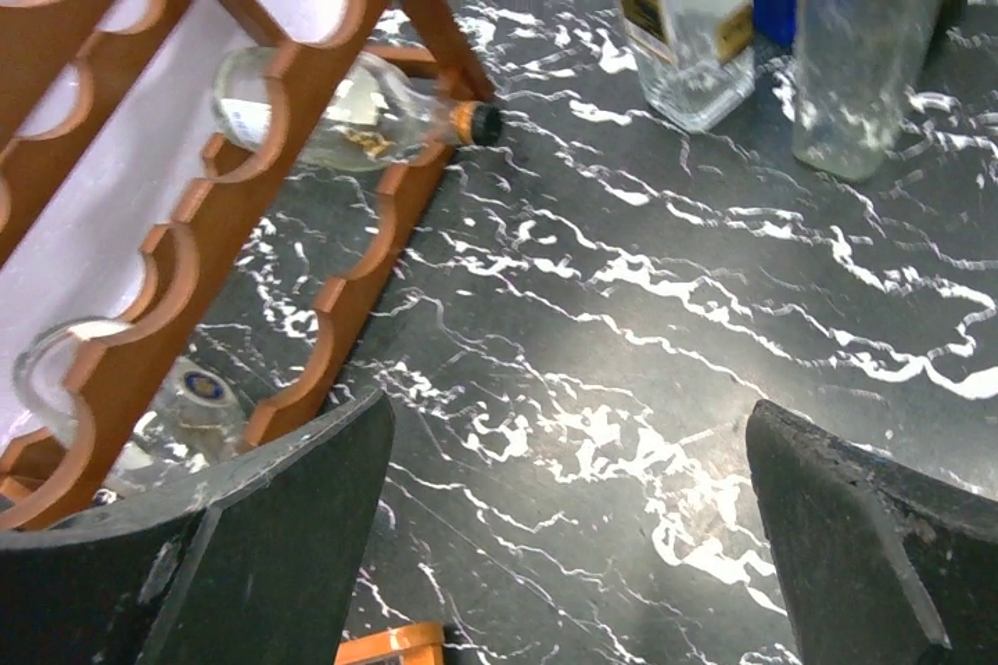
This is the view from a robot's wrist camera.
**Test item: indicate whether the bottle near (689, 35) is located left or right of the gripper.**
Right

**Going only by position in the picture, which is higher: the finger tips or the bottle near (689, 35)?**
The bottle near (689, 35)

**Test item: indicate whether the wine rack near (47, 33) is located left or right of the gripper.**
Left

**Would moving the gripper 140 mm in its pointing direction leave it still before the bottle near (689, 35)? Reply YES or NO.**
YES

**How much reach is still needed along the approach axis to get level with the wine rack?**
~162 mm

